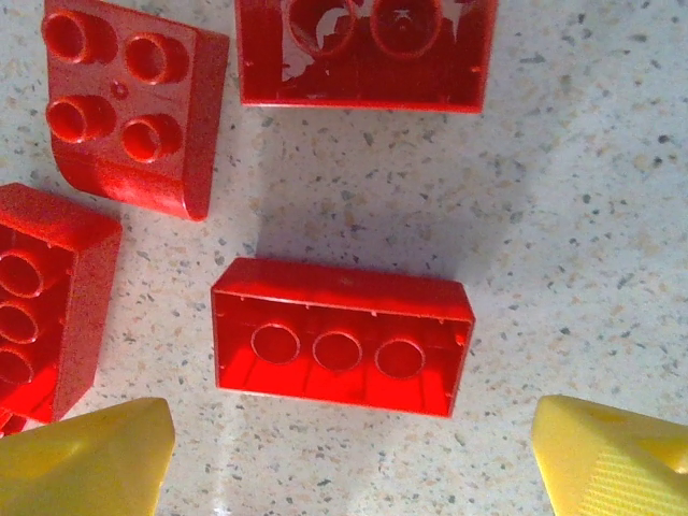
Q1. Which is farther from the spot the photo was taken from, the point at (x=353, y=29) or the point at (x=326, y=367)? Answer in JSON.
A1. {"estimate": "point at (x=326, y=367)"}

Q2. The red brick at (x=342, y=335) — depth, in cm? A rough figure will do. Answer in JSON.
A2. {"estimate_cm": 11}

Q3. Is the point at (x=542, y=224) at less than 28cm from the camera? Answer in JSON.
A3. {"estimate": true}

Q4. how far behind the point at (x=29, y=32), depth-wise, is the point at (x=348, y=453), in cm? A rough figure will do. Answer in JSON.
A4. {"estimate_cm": 5}

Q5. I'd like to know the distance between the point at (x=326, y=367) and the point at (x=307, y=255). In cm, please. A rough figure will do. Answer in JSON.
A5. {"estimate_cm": 3}

